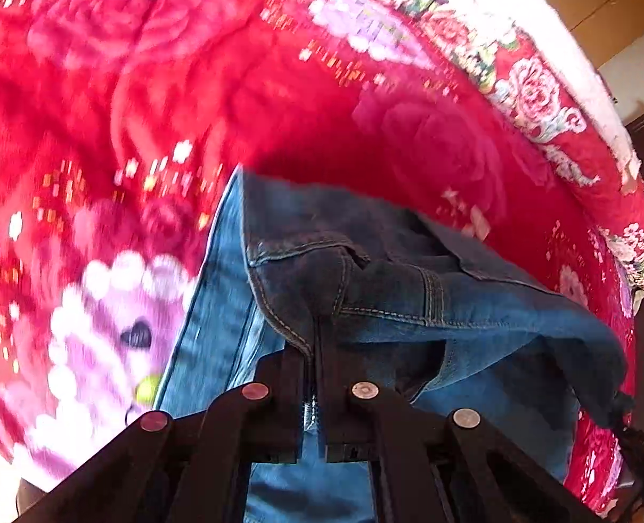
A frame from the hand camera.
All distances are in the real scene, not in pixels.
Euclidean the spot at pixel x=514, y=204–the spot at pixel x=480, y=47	0.298 m
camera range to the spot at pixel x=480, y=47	0.447 m
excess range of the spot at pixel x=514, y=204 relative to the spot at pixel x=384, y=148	0.115 m
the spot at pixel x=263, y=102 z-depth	0.258 m
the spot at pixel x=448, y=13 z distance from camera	0.420 m
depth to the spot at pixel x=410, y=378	0.171 m
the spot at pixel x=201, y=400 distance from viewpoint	0.162 m
